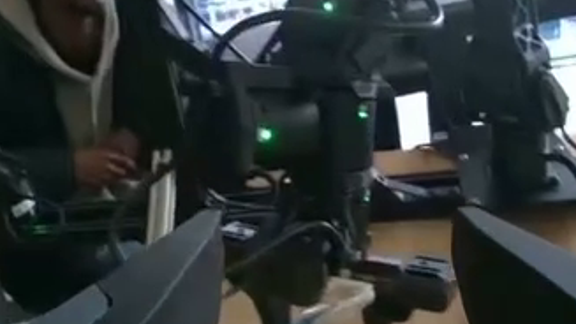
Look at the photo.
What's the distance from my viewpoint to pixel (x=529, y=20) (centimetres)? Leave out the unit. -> 52.3
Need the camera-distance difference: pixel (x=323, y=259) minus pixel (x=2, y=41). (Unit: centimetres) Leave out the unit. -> -79.4
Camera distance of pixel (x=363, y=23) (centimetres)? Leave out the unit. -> 35.9
